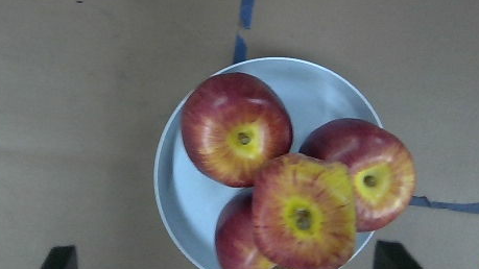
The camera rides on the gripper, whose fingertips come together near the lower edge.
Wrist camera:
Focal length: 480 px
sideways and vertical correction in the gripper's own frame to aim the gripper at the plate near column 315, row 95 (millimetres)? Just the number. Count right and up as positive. (86, 24)
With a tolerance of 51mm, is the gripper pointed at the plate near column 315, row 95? No
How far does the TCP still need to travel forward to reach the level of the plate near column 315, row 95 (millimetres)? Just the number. 222
